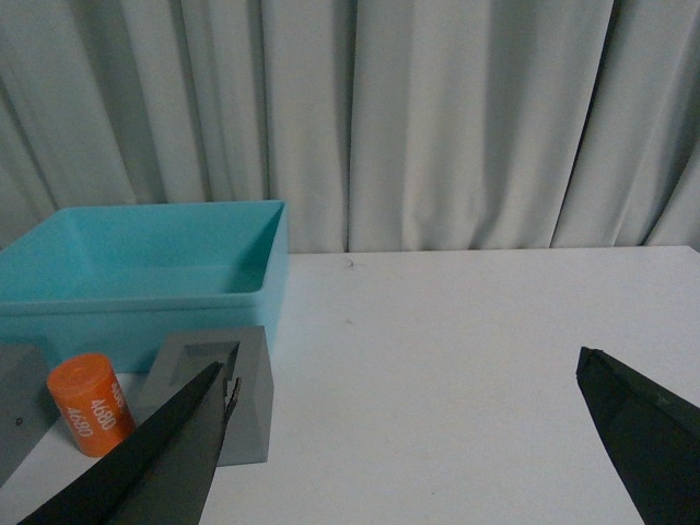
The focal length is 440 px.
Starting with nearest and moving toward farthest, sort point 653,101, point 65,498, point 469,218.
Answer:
point 65,498 < point 653,101 < point 469,218

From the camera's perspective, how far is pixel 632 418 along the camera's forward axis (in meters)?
0.083

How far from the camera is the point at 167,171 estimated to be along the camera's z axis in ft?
1.976

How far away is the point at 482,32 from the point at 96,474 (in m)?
0.594

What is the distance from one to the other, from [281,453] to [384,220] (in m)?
0.380

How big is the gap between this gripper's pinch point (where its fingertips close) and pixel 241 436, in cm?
29.2

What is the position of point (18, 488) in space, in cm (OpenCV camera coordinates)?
(-27.5, 18.2, 35.7)

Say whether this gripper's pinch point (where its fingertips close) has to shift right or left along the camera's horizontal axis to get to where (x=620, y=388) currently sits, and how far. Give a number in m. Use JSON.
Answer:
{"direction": "right", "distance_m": 0.045}

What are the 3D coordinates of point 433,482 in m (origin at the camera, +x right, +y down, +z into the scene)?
(0.068, 0.178, 0.358)

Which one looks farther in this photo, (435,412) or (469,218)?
(469,218)

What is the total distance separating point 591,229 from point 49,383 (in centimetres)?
71.8

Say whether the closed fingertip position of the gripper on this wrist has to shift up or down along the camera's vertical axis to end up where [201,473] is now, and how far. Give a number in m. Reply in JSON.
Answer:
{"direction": "down", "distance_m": 0.018}

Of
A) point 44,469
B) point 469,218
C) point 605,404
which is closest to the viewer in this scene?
point 605,404

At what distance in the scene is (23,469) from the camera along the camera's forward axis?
371 mm

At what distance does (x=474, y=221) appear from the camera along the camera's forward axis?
2.246ft

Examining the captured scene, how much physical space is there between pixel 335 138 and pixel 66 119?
0.352m

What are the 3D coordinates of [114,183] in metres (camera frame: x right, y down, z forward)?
(-0.341, -0.122, 0.622)

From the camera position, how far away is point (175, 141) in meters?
0.584

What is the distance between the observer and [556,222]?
67.6 centimetres

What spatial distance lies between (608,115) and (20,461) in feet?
2.450

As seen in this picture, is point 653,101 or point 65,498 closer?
point 65,498

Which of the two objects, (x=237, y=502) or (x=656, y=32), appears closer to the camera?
(x=237, y=502)

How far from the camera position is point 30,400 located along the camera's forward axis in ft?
1.248

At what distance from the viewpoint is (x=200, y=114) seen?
0.568 metres

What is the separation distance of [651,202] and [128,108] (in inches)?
30.68

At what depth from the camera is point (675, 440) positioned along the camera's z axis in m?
0.074

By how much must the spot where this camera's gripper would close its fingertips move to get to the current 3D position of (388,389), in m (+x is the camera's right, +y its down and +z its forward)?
(0.031, 0.103, 0.346)
